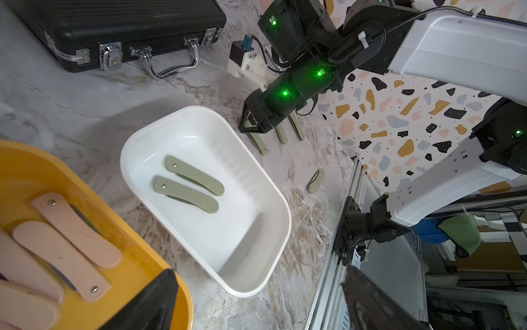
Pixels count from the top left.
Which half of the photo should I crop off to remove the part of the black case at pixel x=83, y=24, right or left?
left

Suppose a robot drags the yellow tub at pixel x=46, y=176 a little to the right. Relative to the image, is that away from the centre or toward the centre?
toward the centre

